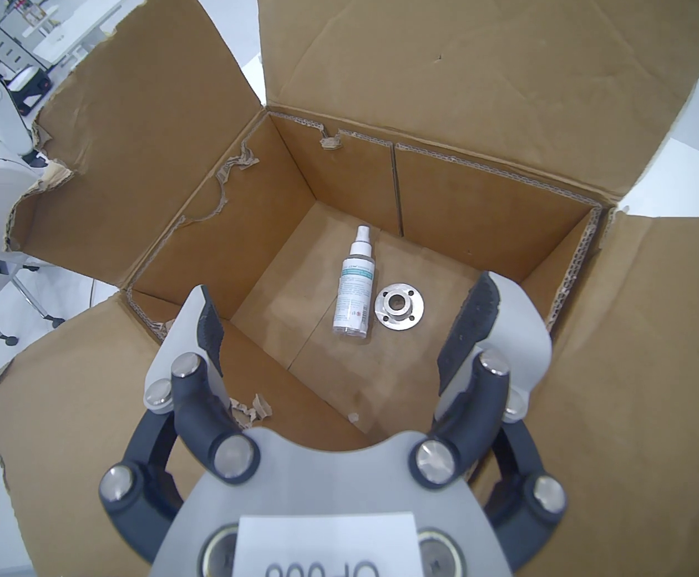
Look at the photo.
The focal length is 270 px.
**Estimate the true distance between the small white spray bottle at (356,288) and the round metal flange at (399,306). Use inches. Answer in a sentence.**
Taking depth into account, the small white spray bottle at (356,288) and the round metal flange at (399,306) are 2.3 in apart.

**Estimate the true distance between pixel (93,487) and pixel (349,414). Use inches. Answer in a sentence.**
Taking depth into account, pixel (93,487) and pixel (349,414) are 8.5 in apart.

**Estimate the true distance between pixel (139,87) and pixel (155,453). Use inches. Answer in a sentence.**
Taking depth into account, pixel (139,87) and pixel (155,453) are 9.4 in apart.

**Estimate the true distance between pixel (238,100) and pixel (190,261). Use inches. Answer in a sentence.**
Taking depth into account, pixel (238,100) and pixel (190,261) are 6.4 in apart.

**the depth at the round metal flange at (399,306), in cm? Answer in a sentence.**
The camera sees the round metal flange at (399,306) at a depth of 32.0 cm.

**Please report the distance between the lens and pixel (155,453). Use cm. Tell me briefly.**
Pixel (155,453) has a depth from the camera of 7.1 cm.

